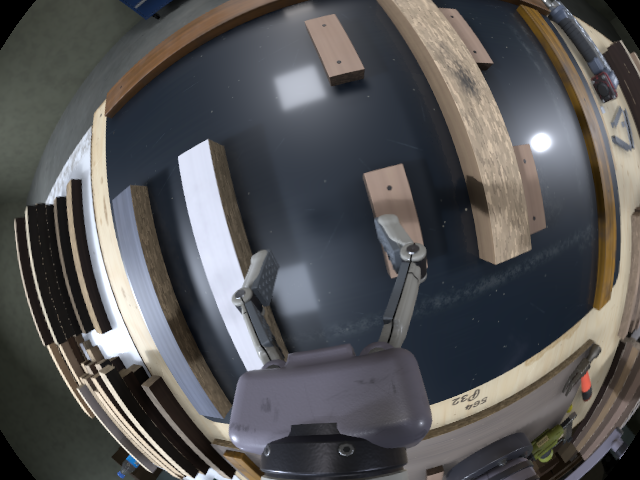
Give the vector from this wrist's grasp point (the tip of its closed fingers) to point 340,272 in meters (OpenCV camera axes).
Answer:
(0.016, 0.023, 0.074)

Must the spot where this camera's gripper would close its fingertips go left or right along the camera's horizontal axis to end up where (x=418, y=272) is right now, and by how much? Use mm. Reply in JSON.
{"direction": "right", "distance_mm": 39}

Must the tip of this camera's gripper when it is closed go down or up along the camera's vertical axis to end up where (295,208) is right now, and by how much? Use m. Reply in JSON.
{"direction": "up", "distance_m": 0.036}

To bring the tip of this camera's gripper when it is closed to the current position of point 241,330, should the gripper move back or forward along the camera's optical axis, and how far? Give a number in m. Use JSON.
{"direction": "forward", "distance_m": 0.063}

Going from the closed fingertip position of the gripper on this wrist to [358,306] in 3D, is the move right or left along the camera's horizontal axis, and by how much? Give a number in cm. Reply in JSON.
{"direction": "right", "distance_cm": 3.4}

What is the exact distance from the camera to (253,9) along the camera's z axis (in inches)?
6.27

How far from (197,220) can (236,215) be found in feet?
0.124

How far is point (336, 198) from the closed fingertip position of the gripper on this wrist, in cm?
8.0

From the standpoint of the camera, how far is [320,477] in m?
0.027

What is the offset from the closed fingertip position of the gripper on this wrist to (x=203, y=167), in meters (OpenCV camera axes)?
(-0.108, -0.073, 0.048)

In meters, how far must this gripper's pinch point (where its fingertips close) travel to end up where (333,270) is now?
0.078

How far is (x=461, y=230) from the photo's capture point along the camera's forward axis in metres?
0.183

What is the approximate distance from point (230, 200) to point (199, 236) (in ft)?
0.145

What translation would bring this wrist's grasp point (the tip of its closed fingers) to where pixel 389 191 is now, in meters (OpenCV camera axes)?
(0.053, -0.046, 0.042)

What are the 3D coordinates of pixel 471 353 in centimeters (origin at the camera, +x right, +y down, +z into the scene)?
(17.7, 13.2, 19.6)

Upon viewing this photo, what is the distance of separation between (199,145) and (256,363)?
0.219m

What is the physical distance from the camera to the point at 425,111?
0.173 metres

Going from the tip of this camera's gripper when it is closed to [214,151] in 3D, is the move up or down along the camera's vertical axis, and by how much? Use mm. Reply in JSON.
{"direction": "up", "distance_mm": 89}

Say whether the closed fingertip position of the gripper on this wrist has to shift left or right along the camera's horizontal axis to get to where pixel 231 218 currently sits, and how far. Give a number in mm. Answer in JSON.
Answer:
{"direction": "left", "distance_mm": 82}

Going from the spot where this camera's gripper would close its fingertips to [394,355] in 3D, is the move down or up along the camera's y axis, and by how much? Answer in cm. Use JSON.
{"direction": "down", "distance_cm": 2.2}
